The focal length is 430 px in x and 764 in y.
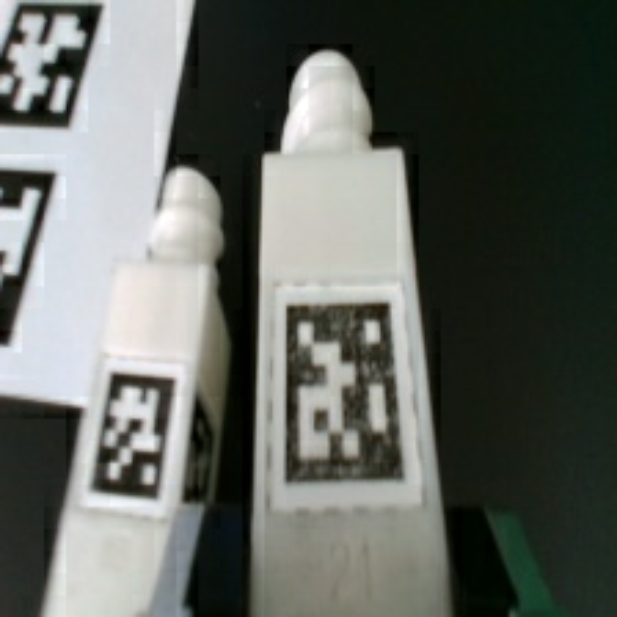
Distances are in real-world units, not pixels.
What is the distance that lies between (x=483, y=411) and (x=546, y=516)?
25 mm

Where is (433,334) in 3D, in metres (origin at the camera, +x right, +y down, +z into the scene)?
(0.043, 0.006, 0.153)

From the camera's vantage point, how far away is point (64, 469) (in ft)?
0.482

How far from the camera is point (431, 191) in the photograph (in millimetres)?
171

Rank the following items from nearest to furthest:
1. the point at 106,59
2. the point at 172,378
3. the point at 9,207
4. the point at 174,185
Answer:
the point at 172,378 < the point at 174,185 < the point at 9,207 < the point at 106,59

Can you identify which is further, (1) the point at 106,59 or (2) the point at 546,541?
(1) the point at 106,59

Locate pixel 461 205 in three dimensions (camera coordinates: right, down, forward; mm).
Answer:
(57, -21, 168)

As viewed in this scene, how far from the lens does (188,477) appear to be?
0.395ft

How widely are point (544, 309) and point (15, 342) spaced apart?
0.192 meters

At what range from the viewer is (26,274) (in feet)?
0.559

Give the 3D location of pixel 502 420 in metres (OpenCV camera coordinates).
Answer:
(0.062, 0.021, 0.143)

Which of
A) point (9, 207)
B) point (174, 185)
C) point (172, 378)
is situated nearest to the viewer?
point (172, 378)

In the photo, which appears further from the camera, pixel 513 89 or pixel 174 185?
pixel 513 89

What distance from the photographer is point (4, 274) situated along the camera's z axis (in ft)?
0.561

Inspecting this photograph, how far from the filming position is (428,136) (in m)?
0.179

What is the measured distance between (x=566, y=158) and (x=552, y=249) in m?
0.027

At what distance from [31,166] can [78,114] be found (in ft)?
0.075

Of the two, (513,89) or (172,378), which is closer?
(172,378)

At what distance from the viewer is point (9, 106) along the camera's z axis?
0.198 meters

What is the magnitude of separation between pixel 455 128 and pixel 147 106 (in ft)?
0.438

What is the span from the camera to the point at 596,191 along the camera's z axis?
166 millimetres

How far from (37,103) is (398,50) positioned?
0.538ft

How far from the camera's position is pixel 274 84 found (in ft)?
0.635
